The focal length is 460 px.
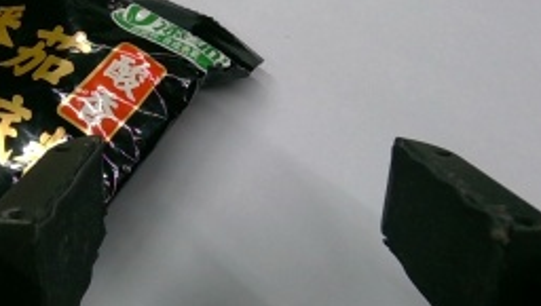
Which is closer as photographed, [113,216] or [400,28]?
[113,216]

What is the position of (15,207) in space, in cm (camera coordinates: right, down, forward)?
(-3.7, 0.8, 6.3)

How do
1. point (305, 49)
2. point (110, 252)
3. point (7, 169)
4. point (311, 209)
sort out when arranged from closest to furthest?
point (7, 169) < point (110, 252) < point (311, 209) < point (305, 49)

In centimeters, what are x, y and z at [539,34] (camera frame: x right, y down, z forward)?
(13.7, -6.2, 25.7)

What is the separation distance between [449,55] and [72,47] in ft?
0.569

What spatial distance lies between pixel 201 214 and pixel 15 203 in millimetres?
87

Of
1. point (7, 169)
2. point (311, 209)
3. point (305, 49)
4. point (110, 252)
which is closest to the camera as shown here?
point (7, 169)

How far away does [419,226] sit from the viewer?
9.0 cm

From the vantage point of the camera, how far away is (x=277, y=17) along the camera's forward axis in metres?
0.218

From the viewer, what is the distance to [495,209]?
2.95 inches

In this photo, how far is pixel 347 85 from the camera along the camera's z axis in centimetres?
20.1

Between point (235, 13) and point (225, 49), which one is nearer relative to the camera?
point (225, 49)

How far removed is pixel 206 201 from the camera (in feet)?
0.498

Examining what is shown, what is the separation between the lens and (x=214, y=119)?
0.173 meters

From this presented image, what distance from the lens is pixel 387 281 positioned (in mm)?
151

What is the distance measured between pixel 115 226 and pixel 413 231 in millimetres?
89

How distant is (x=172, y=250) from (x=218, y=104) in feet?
0.206

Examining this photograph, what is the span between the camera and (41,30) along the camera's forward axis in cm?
13.3

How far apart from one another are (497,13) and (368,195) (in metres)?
0.154

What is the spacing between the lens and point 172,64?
0.140 meters

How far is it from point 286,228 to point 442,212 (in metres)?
0.075

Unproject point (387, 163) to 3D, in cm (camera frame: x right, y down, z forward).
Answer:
(4.2, 0.4, 17.9)
